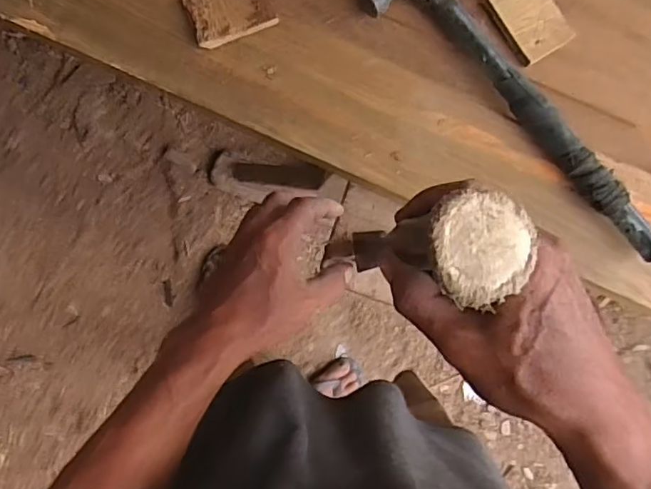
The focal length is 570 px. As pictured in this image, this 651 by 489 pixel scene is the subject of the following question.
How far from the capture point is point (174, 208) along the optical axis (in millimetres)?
1271

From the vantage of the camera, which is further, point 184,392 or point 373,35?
point 373,35

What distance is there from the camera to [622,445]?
0.935 feet

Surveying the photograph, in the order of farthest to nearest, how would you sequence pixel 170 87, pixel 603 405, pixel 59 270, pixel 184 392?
pixel 59 270 → pixel 170 87 → pixel 184 392 → pixel 603 405

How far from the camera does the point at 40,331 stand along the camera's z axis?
4.015ft

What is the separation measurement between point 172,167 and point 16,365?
560 mm

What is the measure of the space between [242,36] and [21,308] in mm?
988

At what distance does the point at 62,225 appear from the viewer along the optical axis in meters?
1.25

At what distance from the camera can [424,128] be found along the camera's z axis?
20.48 inches

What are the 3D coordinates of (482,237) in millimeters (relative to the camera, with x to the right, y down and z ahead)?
(66, -3, 251)

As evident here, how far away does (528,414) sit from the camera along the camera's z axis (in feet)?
0.96

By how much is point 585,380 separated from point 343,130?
30.6 centimetres

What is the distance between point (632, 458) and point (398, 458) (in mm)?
153

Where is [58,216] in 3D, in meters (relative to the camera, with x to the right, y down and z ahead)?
(-0.609, -0.064, 1.249)

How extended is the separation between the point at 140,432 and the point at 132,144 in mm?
1026

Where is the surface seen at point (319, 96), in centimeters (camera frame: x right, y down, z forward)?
(-0.6, -13.6, 52.0)

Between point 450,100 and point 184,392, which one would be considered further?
point 450,100

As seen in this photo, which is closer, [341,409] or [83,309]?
[341,409]

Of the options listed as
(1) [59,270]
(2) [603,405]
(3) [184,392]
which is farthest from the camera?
(1) [59,270]

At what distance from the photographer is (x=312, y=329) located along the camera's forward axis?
1241mm

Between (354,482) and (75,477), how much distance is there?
0.562 ft

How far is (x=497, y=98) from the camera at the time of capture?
1.742 feet

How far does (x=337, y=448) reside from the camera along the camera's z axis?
42.3 cm
